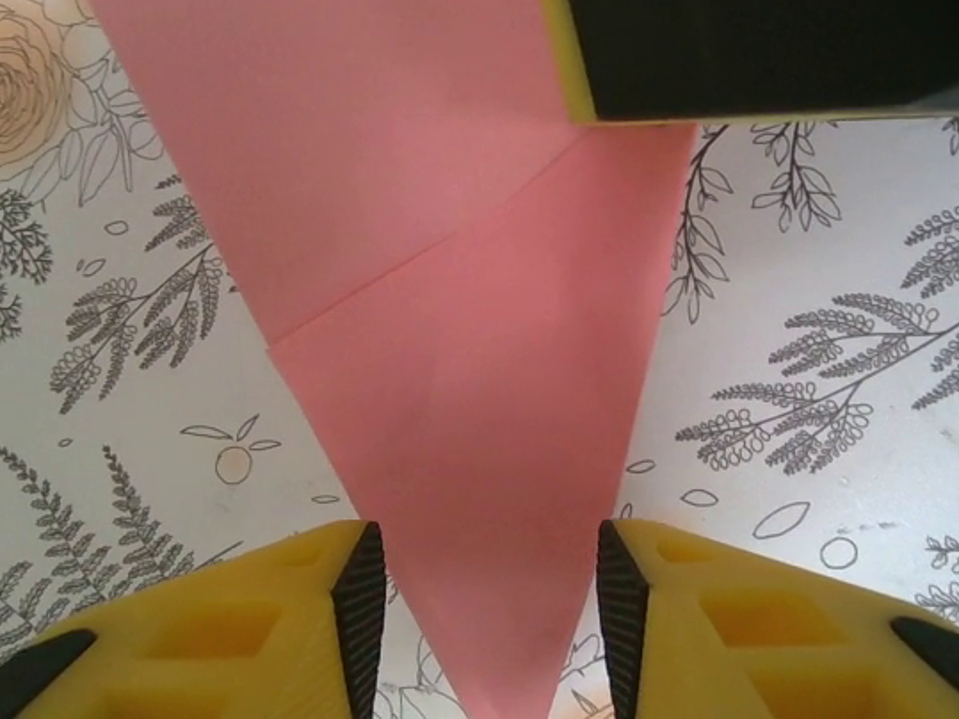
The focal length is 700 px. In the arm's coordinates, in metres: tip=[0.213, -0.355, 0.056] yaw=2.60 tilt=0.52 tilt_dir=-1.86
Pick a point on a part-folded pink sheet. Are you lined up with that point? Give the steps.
Part-folded pink sheet: pixel (445, 255)
Spot straight below the gripper: (520, 481)
Gap right in the picture ≈ -0.014 m
Gap up in the picture ≈ 0.045 m
Picture right, in the arm's axes = (cos(yaw), sin(yaw)) = (cos(2.60), sin(2.60)) = (-0.857, 0.516)
Picture up, in the arm's axes = (-sin(yaw), cos(yaw)) = (-0.516, -0.857)
Move = gap right · picture right + gap up · picture up = -0.014 · (-0.857, 0.516) + 0.045 · (-0.516, -0.857) = (-0.011, -0.046) m
New position = tip + move = (0.213, -0.355) + (-0.011, -0.046) = (0.202, -0.401) m
Distance to move = √((-0.011)² + (-0.046)²) = 0.047 m
Lined up (within 0.02 m)? 0.047 ≥ 0.02, so no
